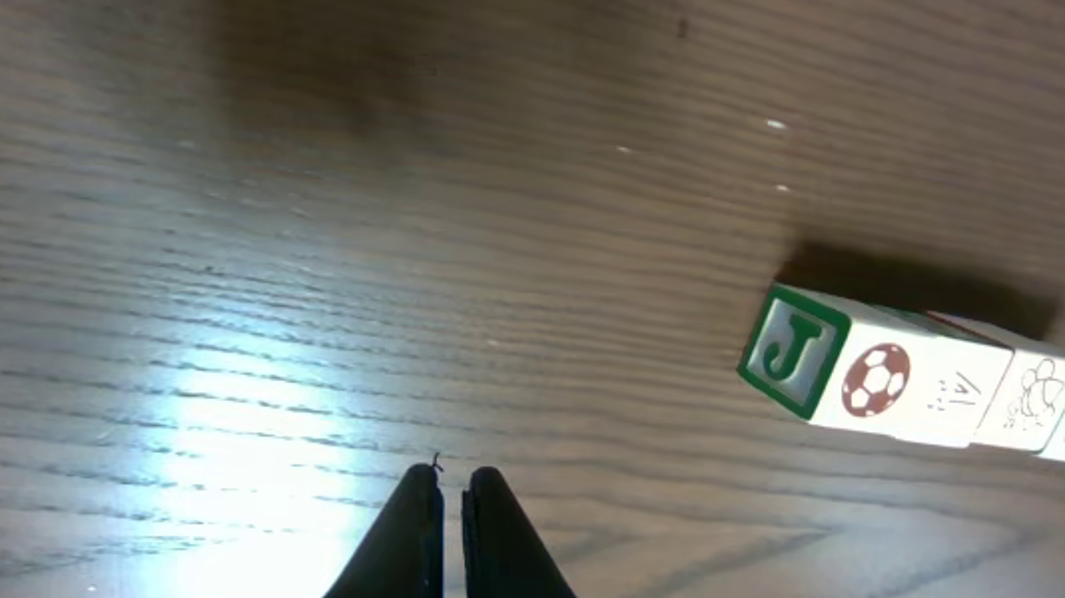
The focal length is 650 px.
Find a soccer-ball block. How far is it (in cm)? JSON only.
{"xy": [868, 367], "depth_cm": 16.3}
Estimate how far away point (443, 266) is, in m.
0.159
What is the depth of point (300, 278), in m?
0.151
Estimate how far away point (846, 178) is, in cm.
18.1
